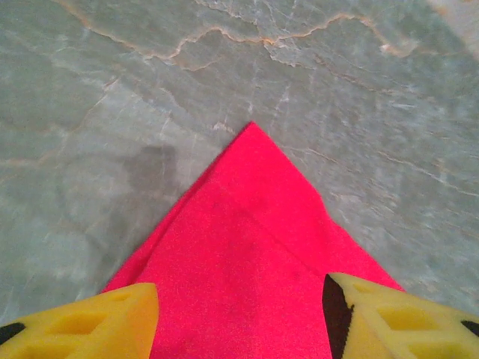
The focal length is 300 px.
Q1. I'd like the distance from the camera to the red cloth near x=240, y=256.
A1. The red cloth near x=240, y=256 sits about 19.7 centimeters away.

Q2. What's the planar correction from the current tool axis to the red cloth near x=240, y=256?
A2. The gripper should go 0.1 centimeters right and 6.0 centimeters down.

